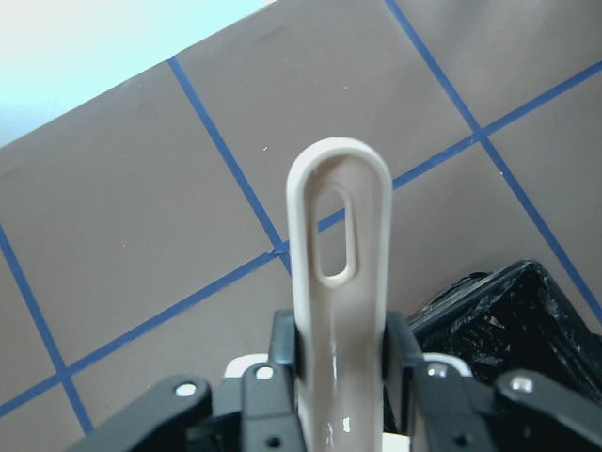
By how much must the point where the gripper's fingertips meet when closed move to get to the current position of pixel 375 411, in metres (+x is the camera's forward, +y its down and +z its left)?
(0.001, 0.029, -0.013)

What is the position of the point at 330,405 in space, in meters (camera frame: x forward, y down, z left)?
(0.162, 0.067, -0.008)

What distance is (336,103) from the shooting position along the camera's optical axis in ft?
1.503

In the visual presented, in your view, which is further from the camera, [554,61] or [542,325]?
[554,61]

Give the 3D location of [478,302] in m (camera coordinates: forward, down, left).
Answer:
(0.327, 0.058, -0.126)

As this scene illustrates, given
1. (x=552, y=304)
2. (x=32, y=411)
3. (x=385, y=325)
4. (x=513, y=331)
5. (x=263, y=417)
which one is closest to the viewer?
(x=263, y=417)

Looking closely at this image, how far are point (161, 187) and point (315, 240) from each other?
34.3 centimetres

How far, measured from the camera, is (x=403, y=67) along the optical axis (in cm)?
46.3

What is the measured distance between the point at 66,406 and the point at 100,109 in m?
0.296

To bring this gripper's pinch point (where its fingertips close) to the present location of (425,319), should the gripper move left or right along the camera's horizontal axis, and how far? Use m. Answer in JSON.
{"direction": "right", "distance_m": 0.075}

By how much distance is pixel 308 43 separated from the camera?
0.469 m

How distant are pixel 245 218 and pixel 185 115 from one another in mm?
127

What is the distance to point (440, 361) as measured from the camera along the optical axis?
0.370 feet

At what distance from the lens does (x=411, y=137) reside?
451 mm

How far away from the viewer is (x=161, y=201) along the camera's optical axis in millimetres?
445

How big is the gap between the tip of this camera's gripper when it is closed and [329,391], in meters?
0.022

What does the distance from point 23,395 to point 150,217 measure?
20.6cm

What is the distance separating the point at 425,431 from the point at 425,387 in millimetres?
17

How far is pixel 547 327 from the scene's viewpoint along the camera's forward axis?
32.5 centimetres

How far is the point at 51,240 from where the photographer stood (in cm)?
44.0

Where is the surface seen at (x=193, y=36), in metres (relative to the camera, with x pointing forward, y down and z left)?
(0.472, -0.202, 0.124)

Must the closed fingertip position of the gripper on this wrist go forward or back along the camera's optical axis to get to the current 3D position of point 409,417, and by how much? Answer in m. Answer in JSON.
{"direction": "back", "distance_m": 0.044}

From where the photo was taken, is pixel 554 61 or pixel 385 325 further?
pixel 554 61

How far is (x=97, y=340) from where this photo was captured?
0.423 metres

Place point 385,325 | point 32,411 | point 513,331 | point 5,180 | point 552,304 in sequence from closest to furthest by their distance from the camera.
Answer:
point 385,325
point 552,304
point 513,331
point 32,411
point 5,180

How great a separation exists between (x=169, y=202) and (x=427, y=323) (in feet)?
0.902

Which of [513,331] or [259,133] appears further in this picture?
[259,133]
